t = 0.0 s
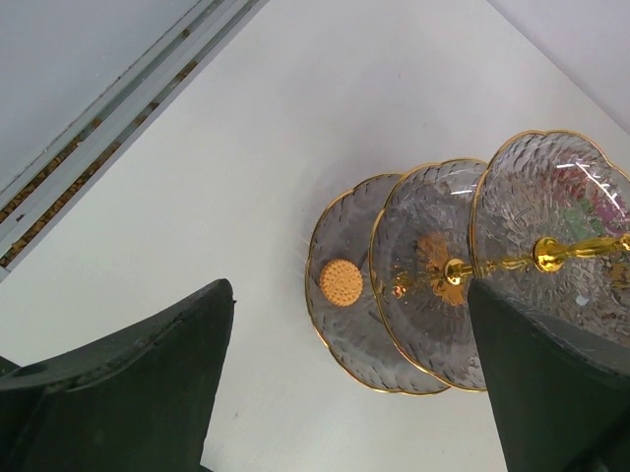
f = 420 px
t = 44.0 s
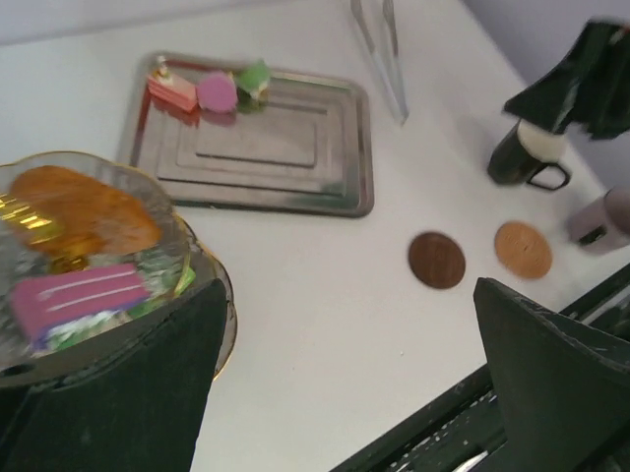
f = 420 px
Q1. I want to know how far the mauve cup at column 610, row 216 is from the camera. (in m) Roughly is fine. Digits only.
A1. 0.65

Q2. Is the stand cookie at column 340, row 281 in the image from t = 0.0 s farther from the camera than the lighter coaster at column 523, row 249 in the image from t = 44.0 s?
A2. no

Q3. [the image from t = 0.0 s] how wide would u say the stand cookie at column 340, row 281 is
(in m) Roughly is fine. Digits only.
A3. 0.05

